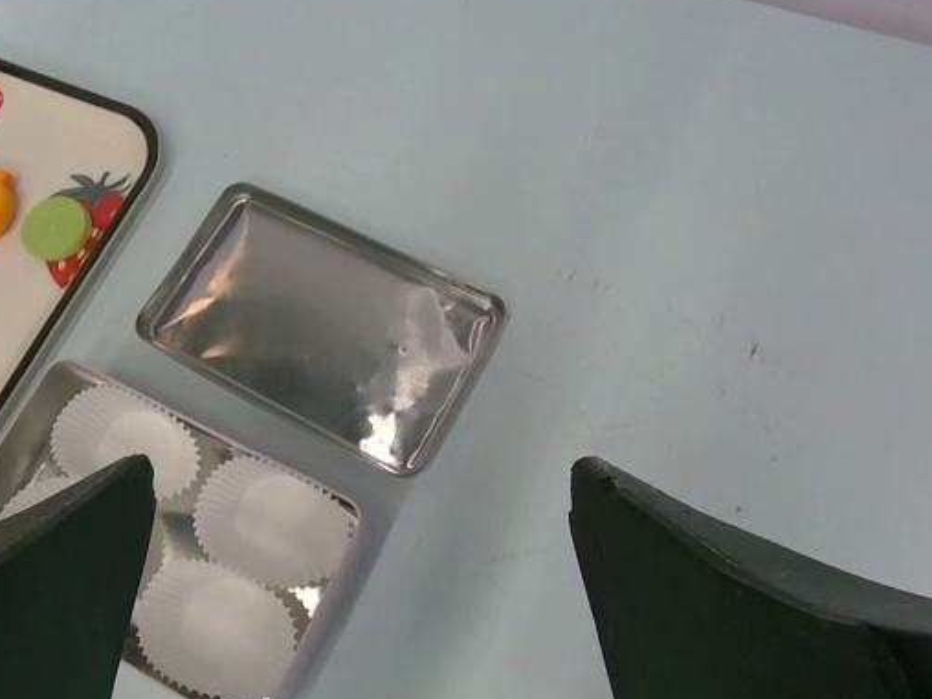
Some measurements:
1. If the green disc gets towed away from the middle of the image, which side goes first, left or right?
Left
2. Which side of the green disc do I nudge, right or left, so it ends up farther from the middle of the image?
Right
